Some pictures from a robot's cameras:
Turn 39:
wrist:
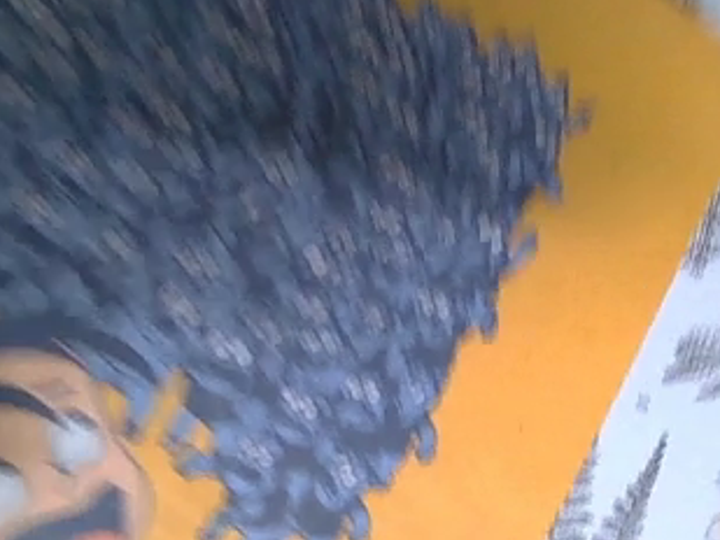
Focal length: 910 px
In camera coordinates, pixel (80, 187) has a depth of 11.6 cm.
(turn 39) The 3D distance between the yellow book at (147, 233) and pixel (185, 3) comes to 2.9 cm.
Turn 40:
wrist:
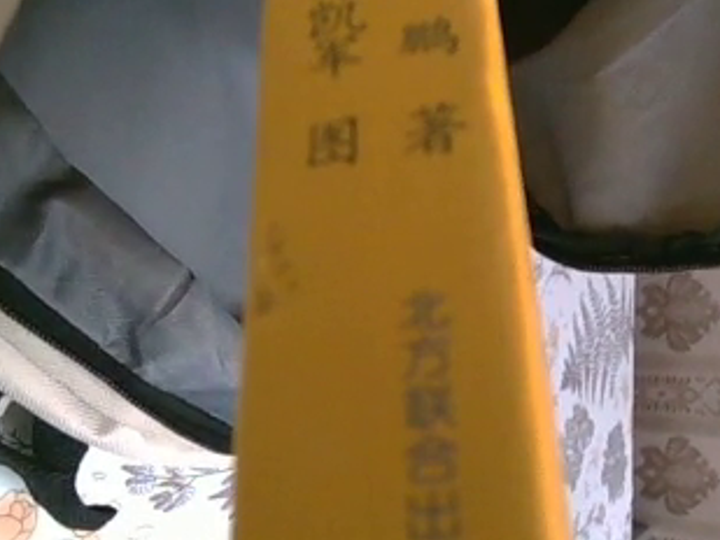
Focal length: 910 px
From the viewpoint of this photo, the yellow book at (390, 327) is 5.2 cm away.
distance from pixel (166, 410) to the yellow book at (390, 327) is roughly 21.2 cm
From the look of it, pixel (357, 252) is 5.4 cm from the camera.
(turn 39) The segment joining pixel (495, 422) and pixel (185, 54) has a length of 7.2 cm.
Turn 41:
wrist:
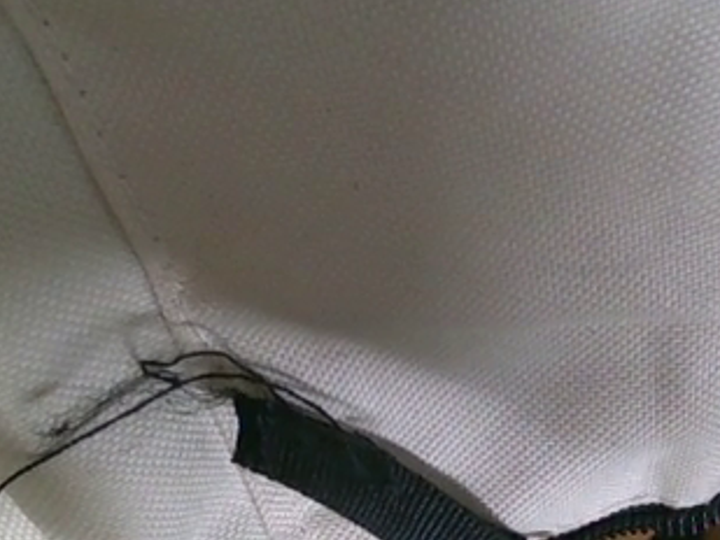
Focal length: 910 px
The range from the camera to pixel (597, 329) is 10.8 cm.
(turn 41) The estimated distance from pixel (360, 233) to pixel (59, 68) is 3.4 cm.
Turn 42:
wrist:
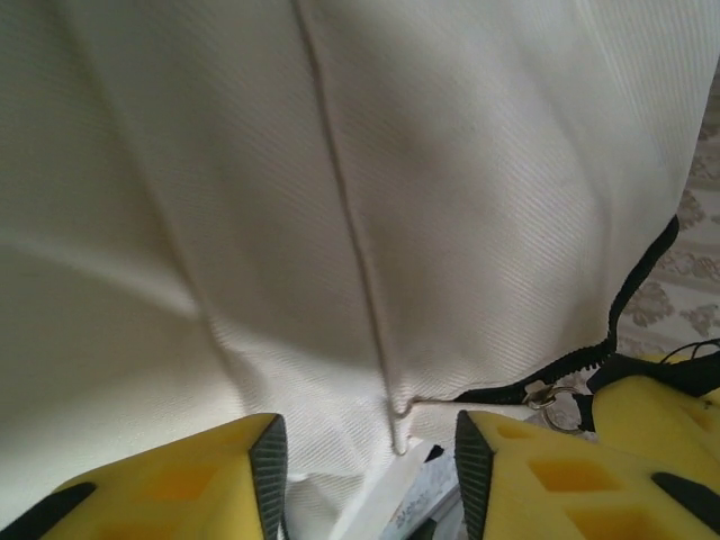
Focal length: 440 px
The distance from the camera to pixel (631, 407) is 9.7 cm.
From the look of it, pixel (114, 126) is 12.1 cm from the camera.
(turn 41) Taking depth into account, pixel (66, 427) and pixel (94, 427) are 0.3 cm apart.
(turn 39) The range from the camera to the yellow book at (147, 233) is 11.9 cm.
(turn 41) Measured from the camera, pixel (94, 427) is 9.9 cm away.
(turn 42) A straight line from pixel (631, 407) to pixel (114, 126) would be 14.9 cm long.
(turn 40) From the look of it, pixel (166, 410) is 25.4 cm from the camera.
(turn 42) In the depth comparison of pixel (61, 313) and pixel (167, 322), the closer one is pixel (61, 313).
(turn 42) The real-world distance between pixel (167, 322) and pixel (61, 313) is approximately 3.2 cm.
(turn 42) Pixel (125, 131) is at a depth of 12.1 cm.
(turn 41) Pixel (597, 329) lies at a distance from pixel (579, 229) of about 1.3 cm.
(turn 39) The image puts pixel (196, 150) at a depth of 11.9 cm.
